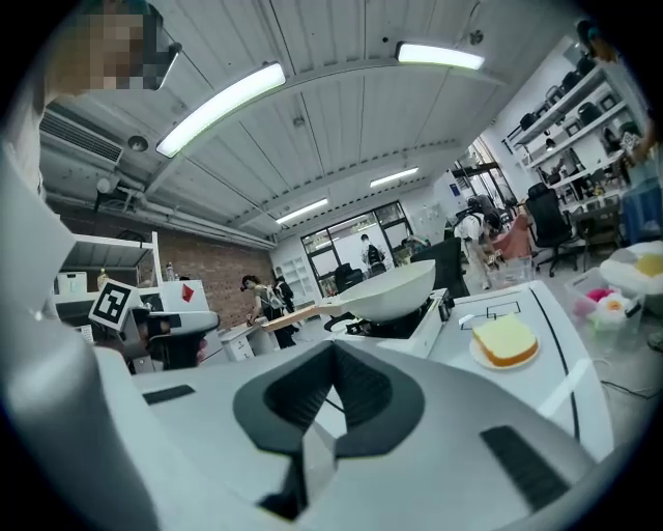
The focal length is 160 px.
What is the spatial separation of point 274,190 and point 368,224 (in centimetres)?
267.3

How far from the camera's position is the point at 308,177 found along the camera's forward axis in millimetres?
2717

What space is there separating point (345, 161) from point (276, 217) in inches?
83.88

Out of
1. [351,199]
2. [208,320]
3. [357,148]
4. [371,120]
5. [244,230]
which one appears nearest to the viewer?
[208,320]

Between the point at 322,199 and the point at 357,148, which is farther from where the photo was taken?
the point at 322,199

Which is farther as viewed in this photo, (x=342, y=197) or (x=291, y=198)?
(x=342, y=197)

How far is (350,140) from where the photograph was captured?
6.888 ft

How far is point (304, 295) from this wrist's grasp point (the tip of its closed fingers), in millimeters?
4312

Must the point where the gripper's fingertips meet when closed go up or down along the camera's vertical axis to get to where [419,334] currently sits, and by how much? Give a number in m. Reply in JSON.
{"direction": "down", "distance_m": 0.101}

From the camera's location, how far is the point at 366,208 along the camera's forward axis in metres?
4.314

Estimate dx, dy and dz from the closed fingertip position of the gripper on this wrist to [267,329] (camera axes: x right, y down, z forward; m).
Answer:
(-0.131, 0.091, 0.201)

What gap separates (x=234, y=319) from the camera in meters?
2.513

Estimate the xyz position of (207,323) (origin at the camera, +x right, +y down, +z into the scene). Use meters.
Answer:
(-0.180, 0.088, 0.183)

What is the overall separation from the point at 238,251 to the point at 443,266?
385.9 centimetres

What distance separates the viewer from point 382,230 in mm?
4242

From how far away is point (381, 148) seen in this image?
248.6cm

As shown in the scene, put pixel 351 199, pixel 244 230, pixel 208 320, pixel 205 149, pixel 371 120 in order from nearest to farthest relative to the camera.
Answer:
pixel 208 320 < pixel 205 149 < pixel 371 120 < pixel 244 230 < pixel 351 199

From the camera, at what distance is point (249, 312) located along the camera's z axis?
297.3 cm

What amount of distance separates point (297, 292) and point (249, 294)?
1.402m

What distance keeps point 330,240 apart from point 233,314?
301.9 cm

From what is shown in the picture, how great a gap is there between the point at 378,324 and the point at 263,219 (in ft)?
12.452

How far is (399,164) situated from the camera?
10.245 feet

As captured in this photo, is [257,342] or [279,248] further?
[279,248]

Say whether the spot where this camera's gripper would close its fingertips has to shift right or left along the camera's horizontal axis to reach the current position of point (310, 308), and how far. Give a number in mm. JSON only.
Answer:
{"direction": "left", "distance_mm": 43}

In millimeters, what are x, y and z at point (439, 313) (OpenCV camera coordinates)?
(305, 144, 379)

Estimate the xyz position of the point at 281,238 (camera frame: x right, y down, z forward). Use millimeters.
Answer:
(-1510, -739, 4520)

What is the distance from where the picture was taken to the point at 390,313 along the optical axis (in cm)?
33.5
